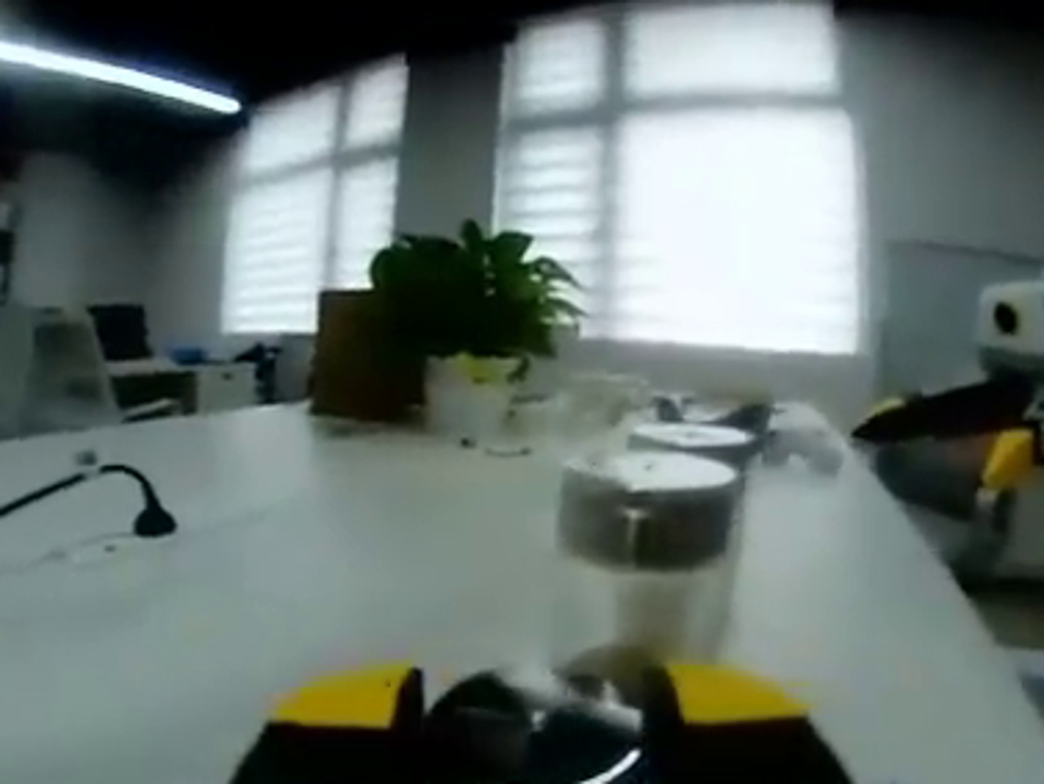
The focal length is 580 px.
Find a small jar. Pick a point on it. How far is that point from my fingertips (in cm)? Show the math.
Where the fingertips would meet: pixel (526, 636), depth: about 12.4 cm
Small jar: pixel (649, 519), depth: about 15.7 cm
Forward = object depth - fingertip depth = 15.7 - 12.4 = 3.3 cm
Right of the fingertips: about 3.3 cm
Down from the fingertips: about -2.1 cm
Total distance = sqrt(forward^2 + right^2 + down^2) = sqrt(3.3^2 + 3.3^2 + (-2.1)^2) = 5.1 cm
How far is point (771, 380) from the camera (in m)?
2.32
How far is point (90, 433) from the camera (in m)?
0.75
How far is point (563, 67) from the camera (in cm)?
259.4
